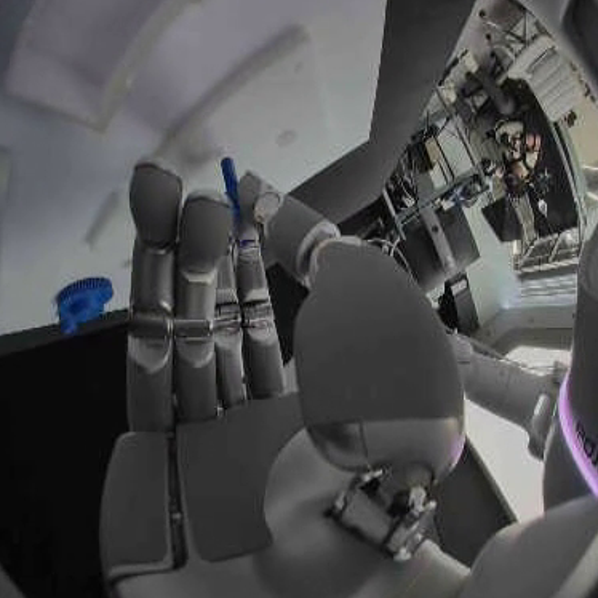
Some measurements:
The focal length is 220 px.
| the spot at pixel (373, 82) camera depth | 12.8 cm. |
| the spot at pixel (218, 56) z distance from camera | 6.5 cm. |
| the spot at pixel (245, 61) or the spot at pixel (466, 258) nearer camera | The spot at pixel (245, 61). |
| more distant: the spot at pixel (325, 109) or the spot at pixel (157, 59) | The spot at pixel (325, 109). |
| the spot at pixel (464, 235) z distance from camera | 111.9 cm. |
| straight-line distance the spot at pixel (325, 109) to the spot at pixel (157, 59) | 12.3 cm. |
| line length the spot at pixel (218, 56) to the spot at pixel (245, 61) | 1.5 cm. |
